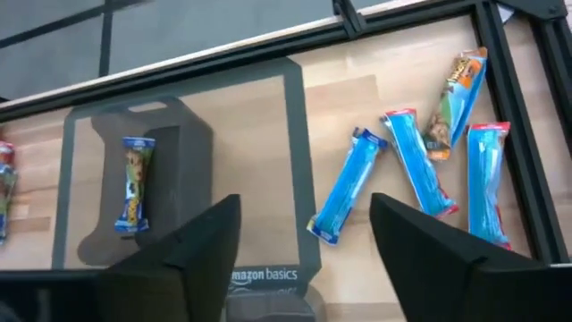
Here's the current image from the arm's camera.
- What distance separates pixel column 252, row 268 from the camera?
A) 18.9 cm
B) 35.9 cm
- B
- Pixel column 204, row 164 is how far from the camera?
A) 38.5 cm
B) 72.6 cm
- A
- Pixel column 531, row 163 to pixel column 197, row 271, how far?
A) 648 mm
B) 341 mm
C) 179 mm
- B
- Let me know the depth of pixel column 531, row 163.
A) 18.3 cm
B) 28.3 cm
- B
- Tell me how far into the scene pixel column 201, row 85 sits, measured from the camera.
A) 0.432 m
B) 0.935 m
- A
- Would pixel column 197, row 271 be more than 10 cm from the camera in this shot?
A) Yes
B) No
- B
